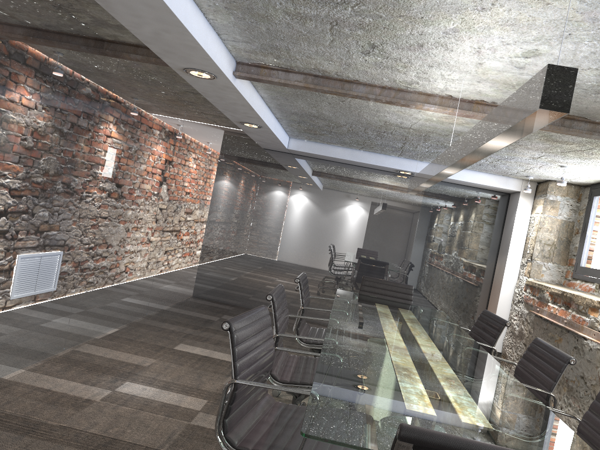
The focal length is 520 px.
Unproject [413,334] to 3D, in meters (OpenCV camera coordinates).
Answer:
(0.66, 0.64, 3.03)

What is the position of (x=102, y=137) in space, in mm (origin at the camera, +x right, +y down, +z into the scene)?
(-1380, -613, 3637)

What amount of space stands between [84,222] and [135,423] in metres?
1.49

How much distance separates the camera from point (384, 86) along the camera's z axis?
321 cm

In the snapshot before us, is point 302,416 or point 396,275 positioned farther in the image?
point 396,275

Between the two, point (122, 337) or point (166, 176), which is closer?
point (122, 337)

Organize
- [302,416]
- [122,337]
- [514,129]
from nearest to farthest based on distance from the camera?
[514,129], [302,416], [122,337]

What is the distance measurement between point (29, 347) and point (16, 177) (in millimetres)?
1124

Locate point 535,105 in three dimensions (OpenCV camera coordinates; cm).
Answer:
(60, -30, 132)

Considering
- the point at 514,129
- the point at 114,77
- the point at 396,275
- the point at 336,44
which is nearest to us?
the point at 514,129

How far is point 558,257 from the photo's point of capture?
547 cm

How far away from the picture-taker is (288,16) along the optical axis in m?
2.40

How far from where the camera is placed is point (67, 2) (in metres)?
2.81

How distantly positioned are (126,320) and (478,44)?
374 cm

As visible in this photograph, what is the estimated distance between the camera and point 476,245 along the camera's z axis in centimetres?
625

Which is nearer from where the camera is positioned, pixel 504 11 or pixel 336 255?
pixel 504 11

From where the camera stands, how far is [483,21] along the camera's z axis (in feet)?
6.75

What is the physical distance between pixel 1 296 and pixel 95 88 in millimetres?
1438

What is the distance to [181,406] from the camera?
3.12m

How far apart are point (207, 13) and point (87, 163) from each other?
1.48 m

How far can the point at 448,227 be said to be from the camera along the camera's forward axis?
628 centimetres

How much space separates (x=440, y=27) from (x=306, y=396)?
188 centimetres

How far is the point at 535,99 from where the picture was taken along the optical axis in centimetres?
132
